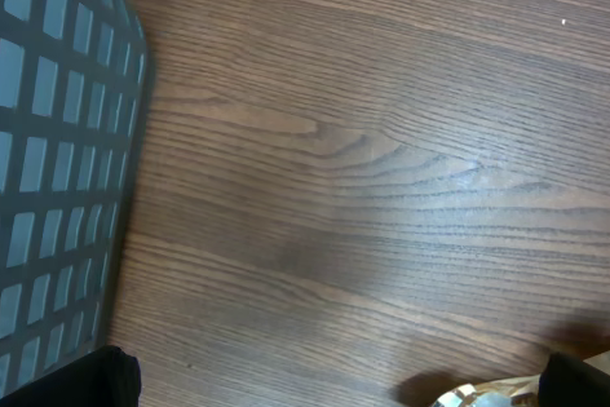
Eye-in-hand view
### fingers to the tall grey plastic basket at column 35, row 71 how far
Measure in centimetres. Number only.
19.5

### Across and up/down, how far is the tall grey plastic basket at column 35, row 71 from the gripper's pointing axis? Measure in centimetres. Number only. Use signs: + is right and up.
[-13.6, 5.1]

